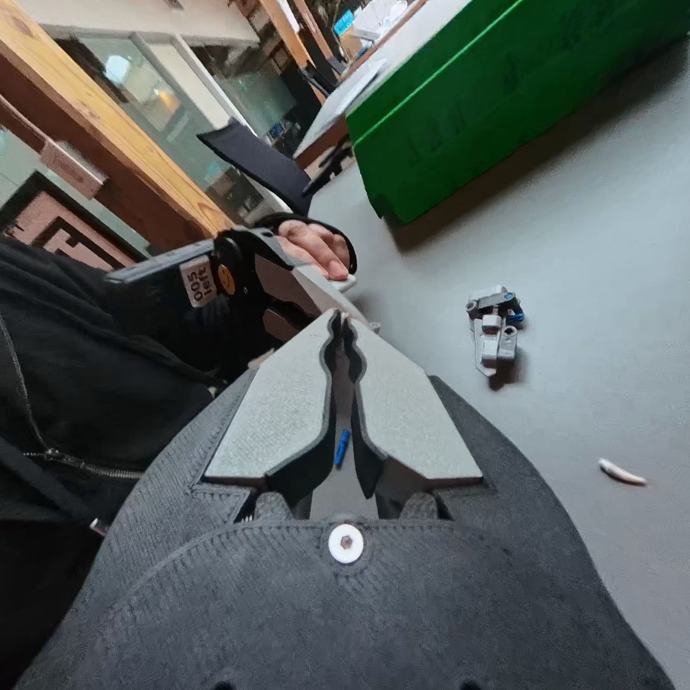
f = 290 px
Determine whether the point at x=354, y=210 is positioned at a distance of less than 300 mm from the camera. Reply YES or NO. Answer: NO
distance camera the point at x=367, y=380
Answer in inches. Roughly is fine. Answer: 4 in
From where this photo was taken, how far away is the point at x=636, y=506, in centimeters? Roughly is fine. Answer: 11 cm
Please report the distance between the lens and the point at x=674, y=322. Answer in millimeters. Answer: 131 mm
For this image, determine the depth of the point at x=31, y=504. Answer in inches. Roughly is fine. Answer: 9 in
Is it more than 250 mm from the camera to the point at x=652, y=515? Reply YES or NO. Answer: NO
